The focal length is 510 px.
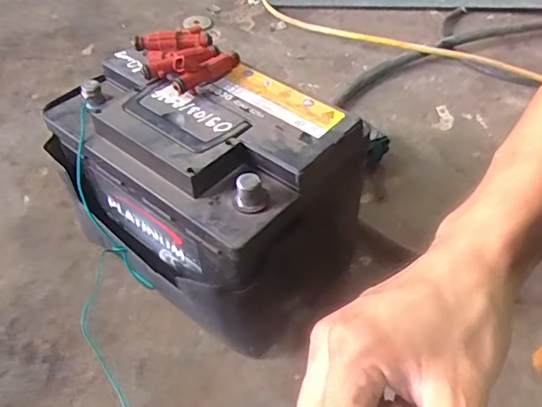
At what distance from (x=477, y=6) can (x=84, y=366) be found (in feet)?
2.81

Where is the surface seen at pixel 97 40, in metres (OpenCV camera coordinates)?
(-0.298, -0.280, 0.885)

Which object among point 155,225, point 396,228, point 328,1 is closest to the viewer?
point 155,225

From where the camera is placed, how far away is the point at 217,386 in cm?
45.7

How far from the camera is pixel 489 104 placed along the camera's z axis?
725mm

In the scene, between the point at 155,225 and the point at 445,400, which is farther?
the point at 155,225

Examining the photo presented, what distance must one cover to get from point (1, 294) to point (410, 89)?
596 millimetres

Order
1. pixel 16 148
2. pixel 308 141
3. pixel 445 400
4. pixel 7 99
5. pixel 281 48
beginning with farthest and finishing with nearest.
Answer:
pixel 281 48 > pixel 7 99 > pixel 16 148 > pixel 308 141 > pixel 445 400

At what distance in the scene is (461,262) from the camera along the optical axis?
0.24 meters

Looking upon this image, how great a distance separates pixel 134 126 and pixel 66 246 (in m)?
0.22

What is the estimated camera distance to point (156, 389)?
0.46 meters

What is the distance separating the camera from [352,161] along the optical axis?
1.400 ft

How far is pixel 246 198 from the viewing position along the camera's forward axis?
0.36 metres

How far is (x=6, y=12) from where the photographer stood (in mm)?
951

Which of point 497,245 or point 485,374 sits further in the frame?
point 497,245

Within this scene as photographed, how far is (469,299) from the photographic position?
22.5 centimetres

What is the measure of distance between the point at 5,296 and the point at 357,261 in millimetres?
362

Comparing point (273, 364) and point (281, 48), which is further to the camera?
point (281, 48)

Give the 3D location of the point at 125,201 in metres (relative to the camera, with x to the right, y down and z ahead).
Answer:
(-0.127, -0.002, 0.450)

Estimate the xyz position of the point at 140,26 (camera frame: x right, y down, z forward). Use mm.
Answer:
(-234, -318, 921)

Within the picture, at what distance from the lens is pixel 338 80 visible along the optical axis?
0.78 m

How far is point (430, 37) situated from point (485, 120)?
0.22 m

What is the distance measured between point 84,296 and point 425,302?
0.40 meters
